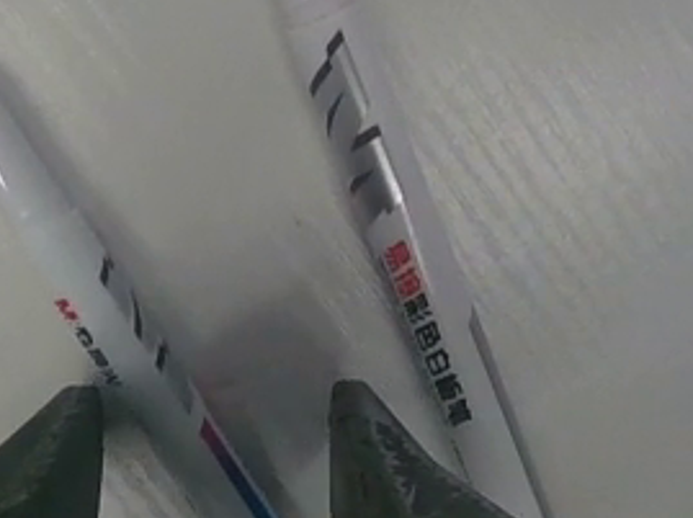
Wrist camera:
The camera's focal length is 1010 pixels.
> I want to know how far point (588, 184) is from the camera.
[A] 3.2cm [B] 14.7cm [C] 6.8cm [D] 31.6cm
[B]
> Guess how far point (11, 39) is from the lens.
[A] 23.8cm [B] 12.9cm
[B]
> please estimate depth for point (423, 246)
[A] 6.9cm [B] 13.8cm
[B]
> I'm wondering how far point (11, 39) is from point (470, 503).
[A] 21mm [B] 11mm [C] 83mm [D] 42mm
[C]
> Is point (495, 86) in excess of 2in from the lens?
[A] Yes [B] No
[A]
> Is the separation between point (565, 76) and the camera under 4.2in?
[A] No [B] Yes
[A]
